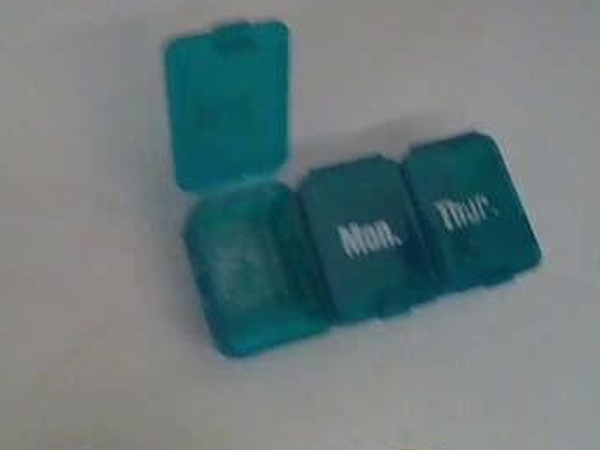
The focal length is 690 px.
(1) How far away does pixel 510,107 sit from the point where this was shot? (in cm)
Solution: 21.9 cm.
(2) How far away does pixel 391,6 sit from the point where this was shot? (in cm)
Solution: 21.7 cm.
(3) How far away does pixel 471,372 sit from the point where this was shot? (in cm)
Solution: 19.3 cm.
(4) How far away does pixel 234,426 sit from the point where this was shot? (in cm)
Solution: 17.1 cm.
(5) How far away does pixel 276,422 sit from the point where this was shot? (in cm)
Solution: 17.4 cm.
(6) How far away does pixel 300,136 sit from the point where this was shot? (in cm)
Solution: 19.7 cm.
